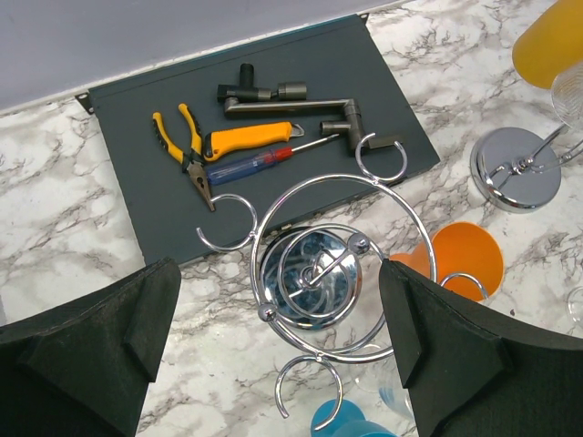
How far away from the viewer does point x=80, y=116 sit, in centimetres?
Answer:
54.3 centimetres
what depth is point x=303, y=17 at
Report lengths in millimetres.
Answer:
618 millimetres
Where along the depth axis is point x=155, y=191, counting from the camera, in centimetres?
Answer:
47.8 centimetres
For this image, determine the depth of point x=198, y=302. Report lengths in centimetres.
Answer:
48.9 centimetres
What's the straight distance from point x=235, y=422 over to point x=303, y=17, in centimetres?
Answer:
64.3 centimetres
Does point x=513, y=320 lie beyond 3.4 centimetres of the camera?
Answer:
yep
